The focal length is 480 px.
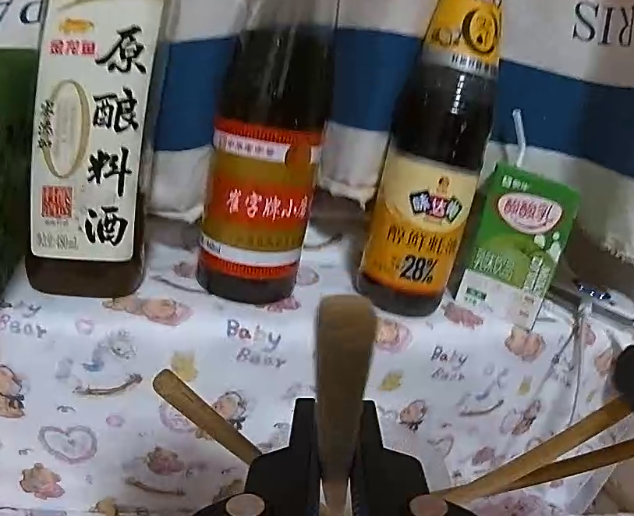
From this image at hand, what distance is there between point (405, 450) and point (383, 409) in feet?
0.18

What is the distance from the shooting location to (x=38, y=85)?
0.638 feet

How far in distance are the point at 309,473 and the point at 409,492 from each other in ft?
0.07

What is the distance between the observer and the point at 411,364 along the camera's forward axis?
29.4 cm

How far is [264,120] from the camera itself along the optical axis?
24.3 centimetres

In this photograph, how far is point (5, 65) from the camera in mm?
178

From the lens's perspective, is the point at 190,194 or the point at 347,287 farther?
the point at 347,287

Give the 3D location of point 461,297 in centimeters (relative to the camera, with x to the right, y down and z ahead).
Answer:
(10.7, 2.9, 34.4)

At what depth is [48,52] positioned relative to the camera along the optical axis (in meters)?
0.19

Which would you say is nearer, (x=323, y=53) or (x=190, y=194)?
(x=323, y=53)

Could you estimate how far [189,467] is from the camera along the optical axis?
27.1 cm

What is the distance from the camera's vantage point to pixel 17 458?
0.23 metres

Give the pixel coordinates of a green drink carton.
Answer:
(526, 245)

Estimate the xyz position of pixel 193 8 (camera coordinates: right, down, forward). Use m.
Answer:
(-0.068, -0.138, 0.232)

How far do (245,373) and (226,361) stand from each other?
0.01 m

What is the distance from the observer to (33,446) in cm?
23.2

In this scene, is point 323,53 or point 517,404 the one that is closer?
point 323,53

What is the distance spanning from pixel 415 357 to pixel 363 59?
0.617ft

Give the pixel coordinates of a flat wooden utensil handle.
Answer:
(345, 362)
